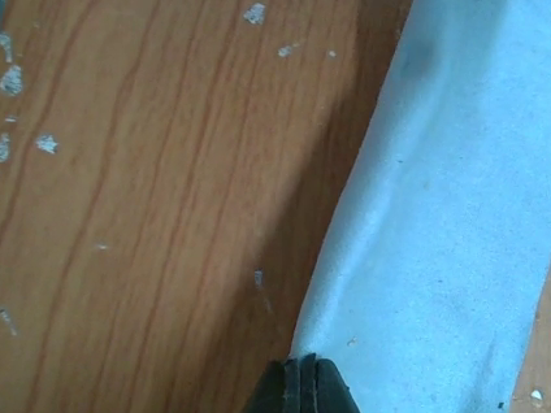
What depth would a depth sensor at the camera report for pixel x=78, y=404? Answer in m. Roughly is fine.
About 0.10 meters
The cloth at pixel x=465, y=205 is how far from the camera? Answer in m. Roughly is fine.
About 0.12 meters
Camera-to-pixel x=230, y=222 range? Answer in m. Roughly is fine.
About 0.12 meters
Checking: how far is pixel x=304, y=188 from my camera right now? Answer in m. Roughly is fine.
About 0.12 meters
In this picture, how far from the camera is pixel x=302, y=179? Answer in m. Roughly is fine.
About 0.12 meters
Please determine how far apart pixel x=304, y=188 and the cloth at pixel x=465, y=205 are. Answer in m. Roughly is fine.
About 0.04 meters
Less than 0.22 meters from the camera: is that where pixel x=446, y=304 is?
Yes
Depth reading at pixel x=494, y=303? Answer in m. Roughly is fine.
About 0.12 meters
